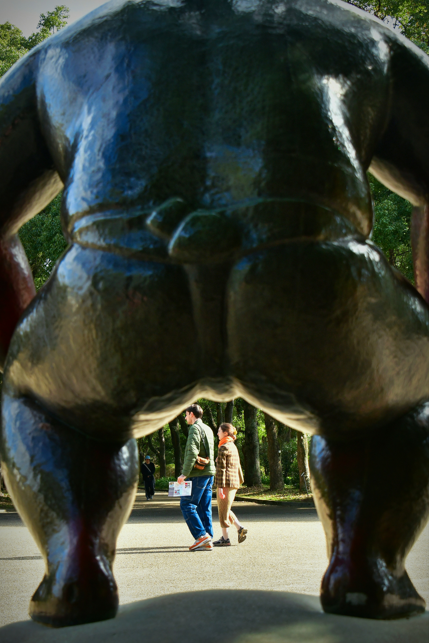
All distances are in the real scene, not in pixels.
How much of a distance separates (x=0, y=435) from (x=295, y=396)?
2.45ft

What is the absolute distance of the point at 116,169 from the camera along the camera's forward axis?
4.46 ft

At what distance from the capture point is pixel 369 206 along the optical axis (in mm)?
1451

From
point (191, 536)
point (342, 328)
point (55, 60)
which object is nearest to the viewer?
point (342, 328)

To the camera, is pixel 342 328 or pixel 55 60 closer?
pixel 342 328

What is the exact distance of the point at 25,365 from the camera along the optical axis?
1.50 m

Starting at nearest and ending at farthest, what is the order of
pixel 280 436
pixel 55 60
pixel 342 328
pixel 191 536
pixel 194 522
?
pixel 342 328, pixel 55 60, pixel 194 522, pixel 191 536, pixel 280 436

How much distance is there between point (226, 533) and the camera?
24.9 ft

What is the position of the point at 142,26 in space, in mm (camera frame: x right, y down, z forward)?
(-165, -672, 1471)

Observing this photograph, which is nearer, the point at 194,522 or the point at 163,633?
the point at 163,633

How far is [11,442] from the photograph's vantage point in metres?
1.54

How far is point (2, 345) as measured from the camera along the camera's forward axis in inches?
69.2

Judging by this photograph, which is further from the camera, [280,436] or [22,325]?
[280,436]

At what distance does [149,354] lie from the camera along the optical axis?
133cm

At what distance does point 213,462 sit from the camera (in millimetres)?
7777

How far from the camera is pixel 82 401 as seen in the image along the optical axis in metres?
1.42

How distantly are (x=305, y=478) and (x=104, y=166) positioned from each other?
58.3ft

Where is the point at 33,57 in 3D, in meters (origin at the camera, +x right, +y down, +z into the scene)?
(-0.46, -0.68, 1.65)

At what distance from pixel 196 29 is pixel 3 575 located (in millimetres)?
5697

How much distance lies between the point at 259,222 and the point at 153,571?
5.22 m

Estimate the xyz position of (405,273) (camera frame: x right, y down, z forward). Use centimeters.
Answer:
(388, -98, 1307)

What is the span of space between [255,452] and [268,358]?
63.6ft

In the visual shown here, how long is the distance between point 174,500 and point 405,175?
64.4ft
